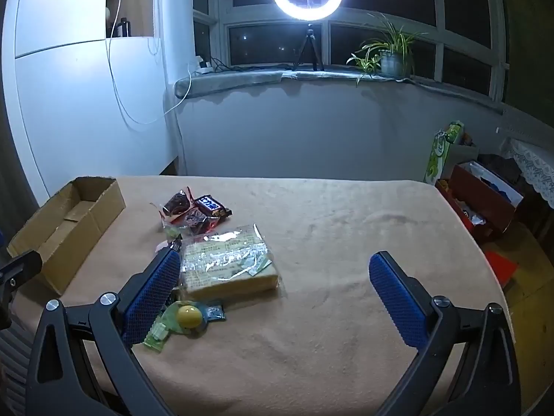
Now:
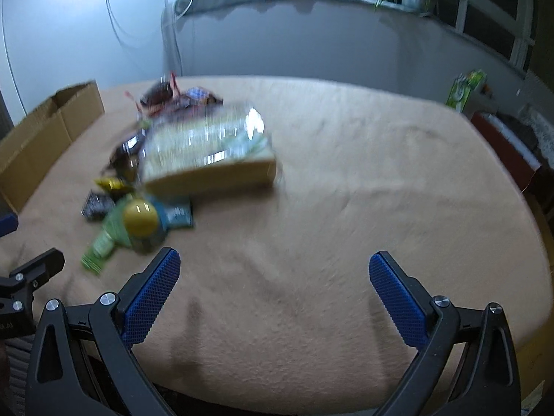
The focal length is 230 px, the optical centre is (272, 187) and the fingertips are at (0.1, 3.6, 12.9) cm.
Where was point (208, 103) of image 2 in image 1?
[220, 214]
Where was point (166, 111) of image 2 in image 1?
[186, 222]
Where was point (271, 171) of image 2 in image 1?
[274, 281]
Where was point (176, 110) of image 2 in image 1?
[196, 224]
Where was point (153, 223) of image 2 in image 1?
[198, 319]
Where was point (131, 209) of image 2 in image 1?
[181, 310]
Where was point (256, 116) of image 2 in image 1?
[260, 240]
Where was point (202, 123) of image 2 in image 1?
[222, 246]
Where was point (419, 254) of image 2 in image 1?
[378, 326]
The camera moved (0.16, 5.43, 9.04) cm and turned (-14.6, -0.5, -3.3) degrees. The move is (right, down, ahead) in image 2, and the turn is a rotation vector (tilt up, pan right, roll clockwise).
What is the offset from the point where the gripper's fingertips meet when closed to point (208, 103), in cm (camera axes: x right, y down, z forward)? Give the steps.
Same point in image 1: (220, 214)
Lens distortion: too large to triangulate
Estimated depth ≈ 26.8 cm
Right of the camera ≈ -8.0 cm
Down from the camera ≈ -10.5 cm
From the fingertips = (right, down, depth) - fingertips = (-8.0, -10.5, 26.8) - (0.1, 3.6, 12.9) = (-8.1, -14.1, 13.9) cm
Between the fingers? no
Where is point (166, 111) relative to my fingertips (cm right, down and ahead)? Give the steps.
Same point in image 1: (186, 222)
Lens distortion: too large to triangulate
Estimated depth ≈ 24.7 cm
Right of the camera ≈ -12.9 cm
Down from the camera ≈ -9.2 cm
From the fingertips = (right, down, depth) - fingertips = (-12.9, -9.2, 24.7) - (0.1, 3.6, 12.9) = (-13.0, -12.8, 11.8) cm
Between the fingers? no
